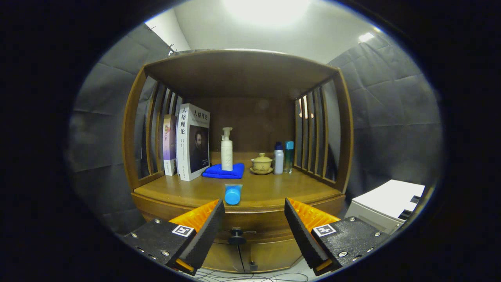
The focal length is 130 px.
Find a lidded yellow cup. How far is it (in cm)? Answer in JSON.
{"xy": [262, 163], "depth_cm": 46.7}
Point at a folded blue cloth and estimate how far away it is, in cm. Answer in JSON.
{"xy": [224, 174], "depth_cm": 42.2}
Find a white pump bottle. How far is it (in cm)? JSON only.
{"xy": [226, 150], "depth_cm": 46.8}
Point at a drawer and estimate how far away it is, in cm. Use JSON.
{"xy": [266, 228], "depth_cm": 22.7}
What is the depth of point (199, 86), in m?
0.41
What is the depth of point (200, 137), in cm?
43.3
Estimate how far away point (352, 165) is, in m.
0.83
